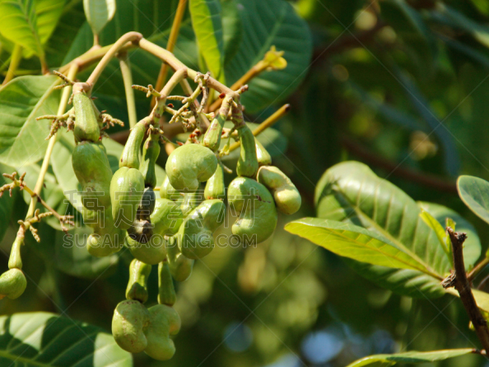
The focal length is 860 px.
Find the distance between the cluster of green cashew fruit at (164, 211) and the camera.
About 44 centimetres

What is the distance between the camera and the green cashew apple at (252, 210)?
About 44 centimetres

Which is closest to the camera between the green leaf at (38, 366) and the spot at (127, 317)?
The spot at (127, 317)

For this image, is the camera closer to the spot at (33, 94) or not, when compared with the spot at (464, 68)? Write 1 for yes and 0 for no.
1

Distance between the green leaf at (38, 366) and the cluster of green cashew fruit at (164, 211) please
About 18 centimetres

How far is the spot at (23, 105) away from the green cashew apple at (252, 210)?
About 16 centimetres

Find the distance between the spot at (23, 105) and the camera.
About 51 centimetres

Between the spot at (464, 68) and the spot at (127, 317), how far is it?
About 50 centimetres

